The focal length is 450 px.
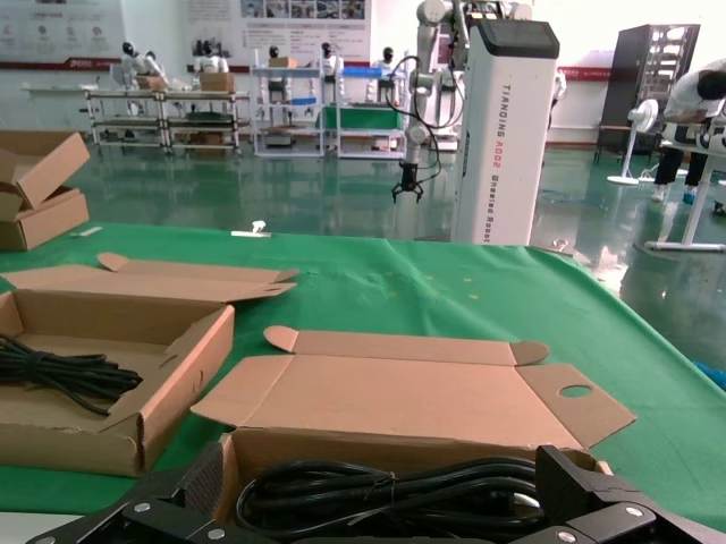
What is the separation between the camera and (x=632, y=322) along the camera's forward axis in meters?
0.537

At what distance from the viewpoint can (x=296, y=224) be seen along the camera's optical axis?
324.5 cm

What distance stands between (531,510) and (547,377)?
6.53 inches

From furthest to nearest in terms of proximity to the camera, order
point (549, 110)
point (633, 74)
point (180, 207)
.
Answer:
point (633, 74) > point (180, 207) > point (549, 110)

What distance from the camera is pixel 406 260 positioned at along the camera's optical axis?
720mm

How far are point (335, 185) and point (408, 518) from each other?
438.0 cm

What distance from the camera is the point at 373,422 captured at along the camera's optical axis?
12.32 inches

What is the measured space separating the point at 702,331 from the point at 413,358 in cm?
195.1

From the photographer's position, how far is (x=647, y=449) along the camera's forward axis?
0.344 m

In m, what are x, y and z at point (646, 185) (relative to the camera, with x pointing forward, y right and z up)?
(4.301, 2.745, 0.867)

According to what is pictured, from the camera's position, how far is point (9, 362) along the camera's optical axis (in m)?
0.391

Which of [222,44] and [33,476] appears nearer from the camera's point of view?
[33,476]

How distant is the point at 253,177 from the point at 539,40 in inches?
146.74

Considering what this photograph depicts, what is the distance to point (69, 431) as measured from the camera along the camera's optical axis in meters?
0.285

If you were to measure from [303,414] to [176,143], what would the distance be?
659.7 centimetres

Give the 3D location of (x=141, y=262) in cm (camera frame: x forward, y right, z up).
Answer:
(67.2, -34.0, 1.8)

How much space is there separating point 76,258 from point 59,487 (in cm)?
47.8

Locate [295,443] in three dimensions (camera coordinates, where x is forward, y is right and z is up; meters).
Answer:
(0.292, -0.046, -0.112)

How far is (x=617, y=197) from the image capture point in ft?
12.903

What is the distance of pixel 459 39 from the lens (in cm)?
171.6

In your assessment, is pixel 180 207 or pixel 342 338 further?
pixel 180 207

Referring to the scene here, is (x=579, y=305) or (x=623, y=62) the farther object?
(x=623, y=62)

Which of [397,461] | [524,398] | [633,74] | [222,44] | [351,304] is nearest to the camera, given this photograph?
[397,461]
